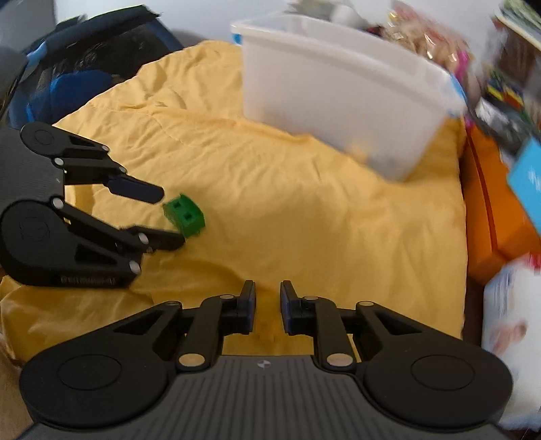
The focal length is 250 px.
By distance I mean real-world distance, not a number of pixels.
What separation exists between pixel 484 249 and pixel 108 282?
1.113 ft

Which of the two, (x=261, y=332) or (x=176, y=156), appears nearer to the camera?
(x=261, y=332)

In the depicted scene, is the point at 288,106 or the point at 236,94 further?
the point at 236,94

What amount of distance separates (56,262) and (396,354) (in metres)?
0.137

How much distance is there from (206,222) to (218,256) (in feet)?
0.121

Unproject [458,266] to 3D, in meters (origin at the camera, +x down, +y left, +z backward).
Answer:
(0.038, -0.195, -0.203)

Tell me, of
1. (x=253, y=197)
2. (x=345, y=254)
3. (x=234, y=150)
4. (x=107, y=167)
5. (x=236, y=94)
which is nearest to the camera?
(x=107, y=167)

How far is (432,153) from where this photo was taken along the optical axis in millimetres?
314

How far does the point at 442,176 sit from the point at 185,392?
0.374 m

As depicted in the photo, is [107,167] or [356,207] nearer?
[107,167]

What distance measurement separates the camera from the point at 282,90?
0.262 meters

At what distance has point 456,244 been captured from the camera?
0.714ft

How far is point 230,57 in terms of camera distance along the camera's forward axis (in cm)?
41.5

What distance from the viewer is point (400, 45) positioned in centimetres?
38.2

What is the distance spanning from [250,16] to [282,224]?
85.3 cm

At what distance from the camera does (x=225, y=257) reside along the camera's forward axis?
0.195 m

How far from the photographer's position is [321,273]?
0.194 m

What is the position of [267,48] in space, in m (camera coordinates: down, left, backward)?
(-0.196, 0.000, -0.223)

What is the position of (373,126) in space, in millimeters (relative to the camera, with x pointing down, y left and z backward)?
(-109, -112, -237)

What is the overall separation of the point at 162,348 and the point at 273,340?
0.363 ft

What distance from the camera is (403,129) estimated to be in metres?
0.218

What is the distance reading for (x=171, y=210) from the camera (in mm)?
202

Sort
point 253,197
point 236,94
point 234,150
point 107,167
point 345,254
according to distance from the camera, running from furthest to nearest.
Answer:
point 236,94 > point 234,150 > point 253,197 > point 345,254 > point 107,167
